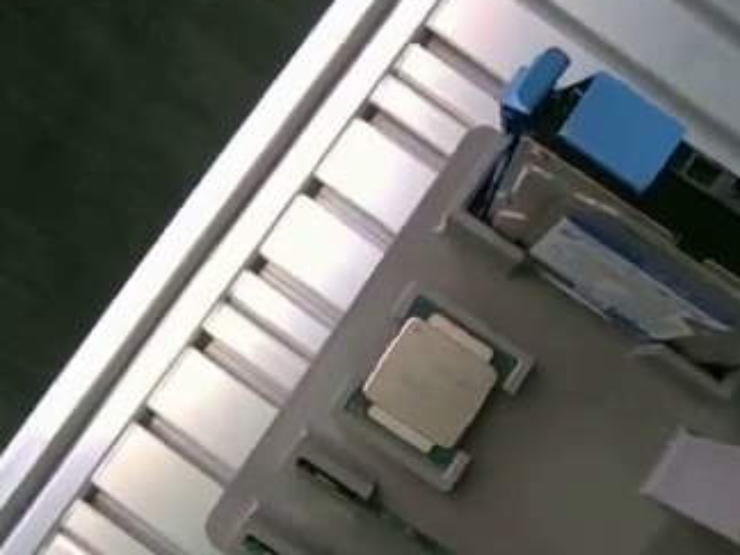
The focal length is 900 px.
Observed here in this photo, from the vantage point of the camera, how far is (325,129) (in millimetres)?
390

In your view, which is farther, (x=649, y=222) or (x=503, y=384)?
(x=503, y=384)

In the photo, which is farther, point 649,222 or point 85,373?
point 85,373

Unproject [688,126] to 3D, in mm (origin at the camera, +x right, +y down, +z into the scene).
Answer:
(136, -64, 382)

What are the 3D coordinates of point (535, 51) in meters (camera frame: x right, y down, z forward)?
(0.071, -0.096, 0.387)

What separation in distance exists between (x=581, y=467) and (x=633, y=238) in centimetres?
15.1

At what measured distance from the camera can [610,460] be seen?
1.182ft

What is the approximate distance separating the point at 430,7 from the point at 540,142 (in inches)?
7.29

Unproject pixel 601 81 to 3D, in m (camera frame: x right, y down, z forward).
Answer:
(0.057, -0.048, 0.223)

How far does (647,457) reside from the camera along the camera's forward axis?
36.0 cm

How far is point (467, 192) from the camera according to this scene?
0.338 m

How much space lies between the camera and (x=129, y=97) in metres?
1.285

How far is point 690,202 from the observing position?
0.223m

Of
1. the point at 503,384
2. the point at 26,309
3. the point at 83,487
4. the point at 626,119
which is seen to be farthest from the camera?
the point at 26,309

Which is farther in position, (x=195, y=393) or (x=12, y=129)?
(x=12, y=129)

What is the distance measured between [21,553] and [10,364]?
36.63 inches

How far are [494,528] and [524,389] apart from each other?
58 mm

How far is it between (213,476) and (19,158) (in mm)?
1025

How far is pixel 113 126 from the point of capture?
1280 mm

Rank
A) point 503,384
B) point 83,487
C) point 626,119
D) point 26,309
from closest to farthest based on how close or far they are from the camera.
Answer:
1. point 626,119
2. point 503,384
3. point 83,487
4. point 26,309

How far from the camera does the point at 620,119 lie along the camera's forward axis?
0.725 ft

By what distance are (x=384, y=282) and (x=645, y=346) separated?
109mm

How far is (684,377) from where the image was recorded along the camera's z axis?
36.3 centimetres
